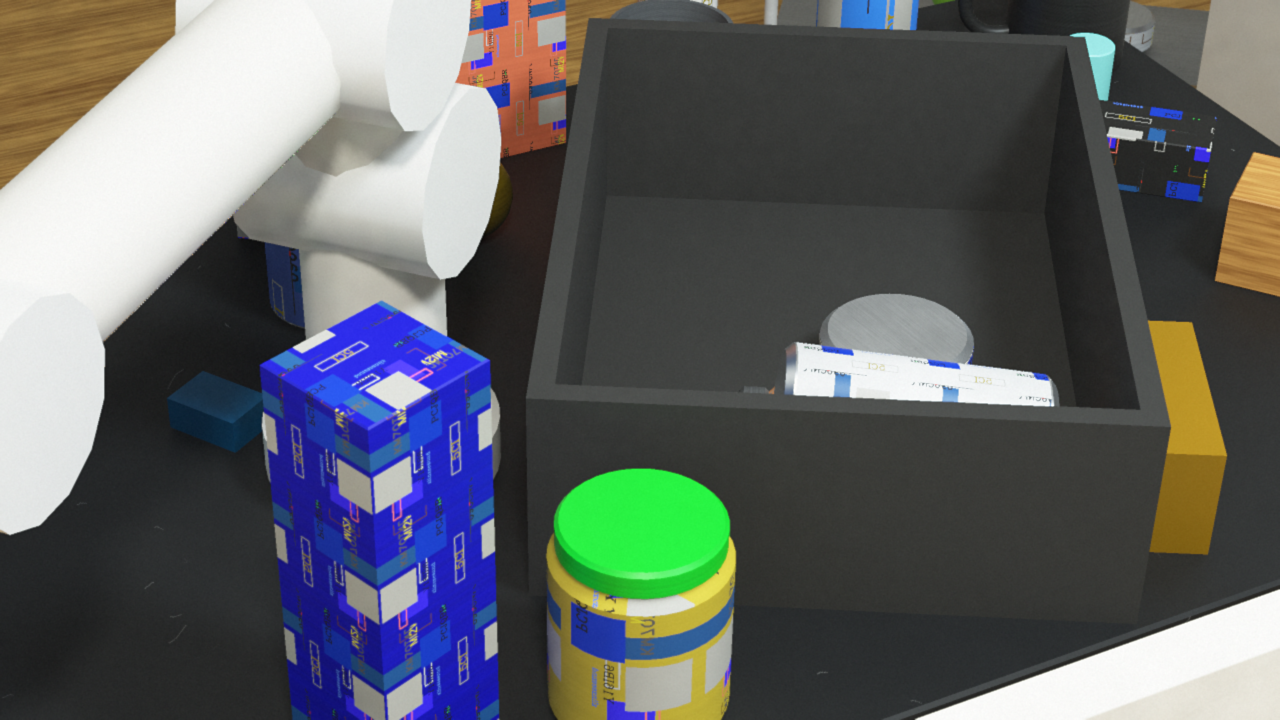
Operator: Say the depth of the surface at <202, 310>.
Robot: 1.38 metres.
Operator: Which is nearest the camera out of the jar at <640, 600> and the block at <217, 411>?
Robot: The jar.
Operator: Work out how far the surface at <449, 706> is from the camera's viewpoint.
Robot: 1.04 metres.
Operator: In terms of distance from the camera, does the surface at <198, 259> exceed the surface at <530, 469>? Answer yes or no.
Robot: Yes.
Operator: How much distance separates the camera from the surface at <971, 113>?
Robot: 1.44 metres.
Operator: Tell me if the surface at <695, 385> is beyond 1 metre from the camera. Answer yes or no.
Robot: Yes.
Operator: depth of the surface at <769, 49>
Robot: 1.43 metres.
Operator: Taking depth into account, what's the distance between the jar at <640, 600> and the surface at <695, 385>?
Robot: 0.31 metres.
